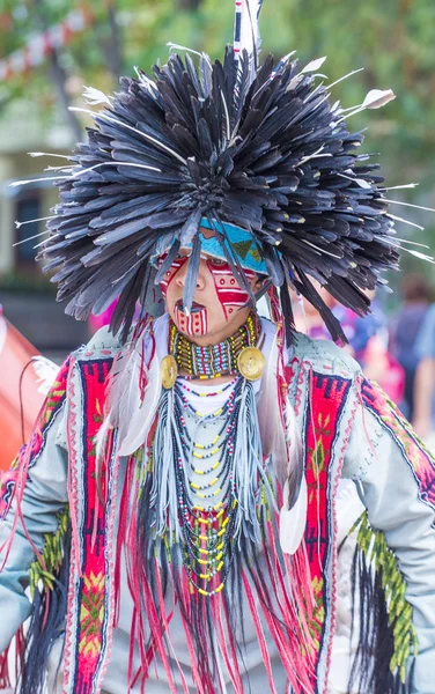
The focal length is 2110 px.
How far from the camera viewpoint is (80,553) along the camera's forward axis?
4426 millimetres

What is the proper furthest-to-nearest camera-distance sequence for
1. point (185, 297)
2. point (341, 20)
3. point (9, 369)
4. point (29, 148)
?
point (29, 148), point (341, 20), point (9, 369), point (185, 297)

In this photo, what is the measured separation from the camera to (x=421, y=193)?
25328 mm

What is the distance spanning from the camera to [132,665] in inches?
174

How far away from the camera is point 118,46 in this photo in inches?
744

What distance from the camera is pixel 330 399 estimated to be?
4.34 meters

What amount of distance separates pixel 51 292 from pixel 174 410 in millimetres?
30880

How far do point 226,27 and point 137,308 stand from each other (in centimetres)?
1082

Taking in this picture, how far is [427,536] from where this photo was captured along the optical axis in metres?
4.35

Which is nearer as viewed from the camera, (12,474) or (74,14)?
(12,474)

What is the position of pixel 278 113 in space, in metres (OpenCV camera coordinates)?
(0.12, -0.45, 4.09)

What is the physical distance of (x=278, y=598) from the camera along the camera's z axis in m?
4.28

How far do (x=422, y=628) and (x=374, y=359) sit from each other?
6.00 metres

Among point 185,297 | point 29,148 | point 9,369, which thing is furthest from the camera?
point 29,148

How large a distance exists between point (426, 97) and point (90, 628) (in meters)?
18.1

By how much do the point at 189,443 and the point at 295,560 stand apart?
32 centimetres

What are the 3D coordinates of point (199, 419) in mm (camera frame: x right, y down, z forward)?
(-37, 150, 4367)

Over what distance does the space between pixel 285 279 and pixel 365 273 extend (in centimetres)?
17

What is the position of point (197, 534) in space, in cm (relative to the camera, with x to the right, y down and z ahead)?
(-4, 38, 427)

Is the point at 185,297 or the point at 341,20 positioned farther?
the point at 341,20

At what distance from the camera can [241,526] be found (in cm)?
428

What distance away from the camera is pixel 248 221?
12.9 feet

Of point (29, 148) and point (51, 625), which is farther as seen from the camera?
point (29, 148)
